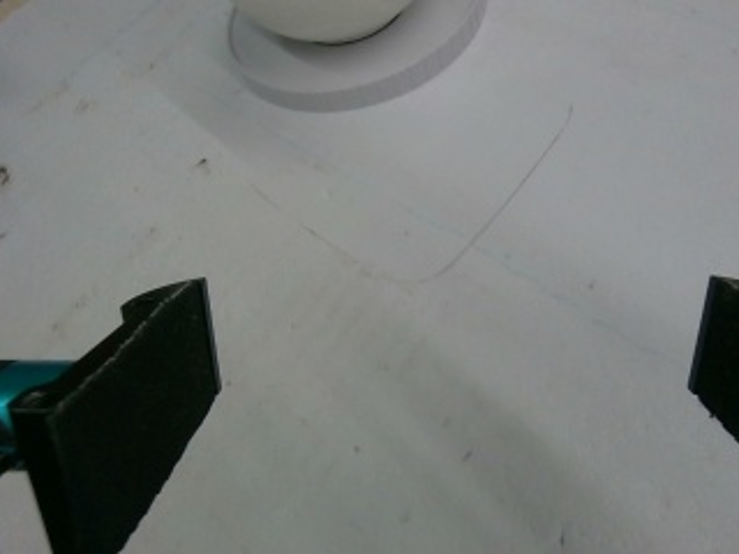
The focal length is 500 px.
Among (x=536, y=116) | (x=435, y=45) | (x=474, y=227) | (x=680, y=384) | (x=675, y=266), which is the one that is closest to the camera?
(x=680, y=384)

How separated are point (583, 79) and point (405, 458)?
8.38 inches

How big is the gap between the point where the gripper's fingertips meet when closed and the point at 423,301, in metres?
0.115

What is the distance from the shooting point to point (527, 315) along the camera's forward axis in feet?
0.692

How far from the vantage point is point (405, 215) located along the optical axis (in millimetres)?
249

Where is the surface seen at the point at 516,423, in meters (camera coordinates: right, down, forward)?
(0.058, 0.057, 0.193)

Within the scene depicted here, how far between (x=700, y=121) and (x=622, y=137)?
1.45 inches

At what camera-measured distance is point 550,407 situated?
0.192m

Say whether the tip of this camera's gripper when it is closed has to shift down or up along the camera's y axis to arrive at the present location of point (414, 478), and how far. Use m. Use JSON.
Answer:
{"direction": "down", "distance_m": 0.070}

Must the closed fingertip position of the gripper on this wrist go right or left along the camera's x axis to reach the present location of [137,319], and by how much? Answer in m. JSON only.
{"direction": "left", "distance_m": 0.051}

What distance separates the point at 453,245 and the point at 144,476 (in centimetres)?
18.1

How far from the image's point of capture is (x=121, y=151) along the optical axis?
324 mm

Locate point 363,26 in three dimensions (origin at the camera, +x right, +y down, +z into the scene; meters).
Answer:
(-0.003, -0.137, 0.273)

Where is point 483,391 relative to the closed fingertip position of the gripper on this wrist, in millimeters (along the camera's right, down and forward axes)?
(31, 38, 90)

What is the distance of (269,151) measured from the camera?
291mm

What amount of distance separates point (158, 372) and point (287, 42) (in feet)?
0.912

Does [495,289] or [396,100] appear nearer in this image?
[495,289]

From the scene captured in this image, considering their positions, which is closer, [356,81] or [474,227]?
[474,227]

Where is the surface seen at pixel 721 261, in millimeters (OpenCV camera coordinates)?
(147, -6, 200)

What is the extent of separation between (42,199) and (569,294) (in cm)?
31.6

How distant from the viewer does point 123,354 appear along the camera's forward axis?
0.072 metres

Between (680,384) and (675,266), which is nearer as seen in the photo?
(680,384)

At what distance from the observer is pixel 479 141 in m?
0.259

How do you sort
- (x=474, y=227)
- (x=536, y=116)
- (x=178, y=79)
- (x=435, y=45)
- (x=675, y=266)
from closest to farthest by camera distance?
(x=675, y=266), (x=474, y=227), (x=536, y=116), (x=435, y=45), (x=178, y=79)

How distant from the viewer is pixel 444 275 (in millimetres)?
229

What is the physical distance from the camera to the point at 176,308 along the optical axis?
8.6cm

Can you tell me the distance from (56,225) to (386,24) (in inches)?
9.03
